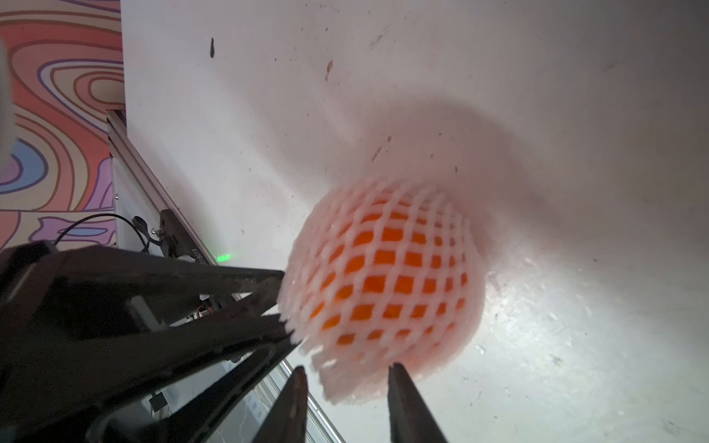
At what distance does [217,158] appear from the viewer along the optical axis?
265 millimetres

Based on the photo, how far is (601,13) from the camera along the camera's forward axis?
96 mm

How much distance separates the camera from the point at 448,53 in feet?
0.41

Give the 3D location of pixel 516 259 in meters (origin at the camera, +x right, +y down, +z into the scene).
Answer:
(0.074, 0.016, 0.129)

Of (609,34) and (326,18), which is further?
(326,18)

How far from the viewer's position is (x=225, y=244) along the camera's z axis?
29.4 cm

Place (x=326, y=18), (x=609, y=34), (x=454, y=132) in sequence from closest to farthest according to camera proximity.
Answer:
(x=609, y=34) → (x=454, y=132) → (x=326, y=18)

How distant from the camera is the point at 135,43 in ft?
1.05

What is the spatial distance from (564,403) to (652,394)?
0.104ft

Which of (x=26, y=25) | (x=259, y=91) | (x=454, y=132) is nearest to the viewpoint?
(x=454, y=132)

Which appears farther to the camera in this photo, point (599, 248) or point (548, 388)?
point (548, 388)

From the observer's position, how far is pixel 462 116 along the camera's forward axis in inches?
5.07

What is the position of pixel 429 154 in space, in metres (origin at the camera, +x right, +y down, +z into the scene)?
(0.038, -0.032, 0.142)

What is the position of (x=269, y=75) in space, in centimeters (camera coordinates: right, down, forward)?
(-6.1, -9.7, 19.8)

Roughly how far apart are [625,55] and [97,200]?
2.293 ft

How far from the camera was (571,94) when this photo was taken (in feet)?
0.34

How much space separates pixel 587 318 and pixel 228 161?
27.0 cm

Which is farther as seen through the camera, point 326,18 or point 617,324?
point 326,18

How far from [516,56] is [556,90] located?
2.0 cm

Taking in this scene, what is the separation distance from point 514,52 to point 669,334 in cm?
11.5

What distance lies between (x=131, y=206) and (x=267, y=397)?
369 mm

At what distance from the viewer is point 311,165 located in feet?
0.63

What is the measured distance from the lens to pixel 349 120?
0.546 feet
